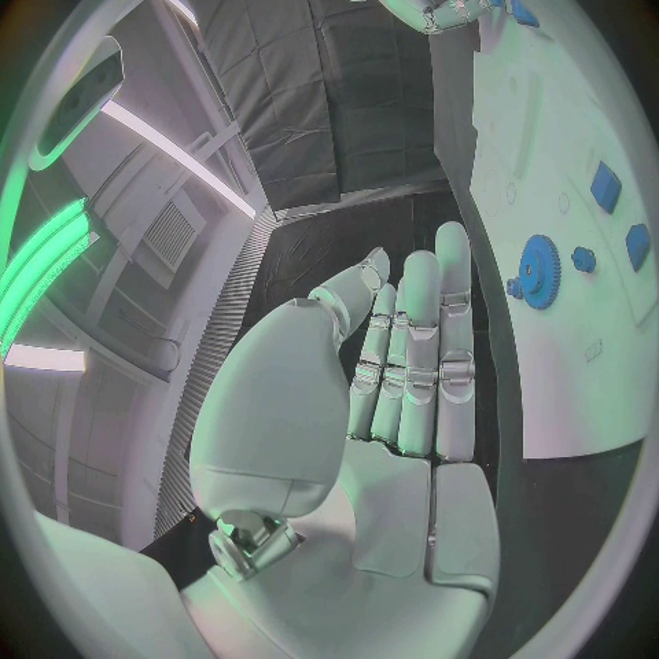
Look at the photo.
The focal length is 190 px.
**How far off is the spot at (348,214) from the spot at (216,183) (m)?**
roughly 1.141 m

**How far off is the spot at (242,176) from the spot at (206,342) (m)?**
roughly 2.185 m

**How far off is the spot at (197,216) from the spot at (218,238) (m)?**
roughly 0.318 m

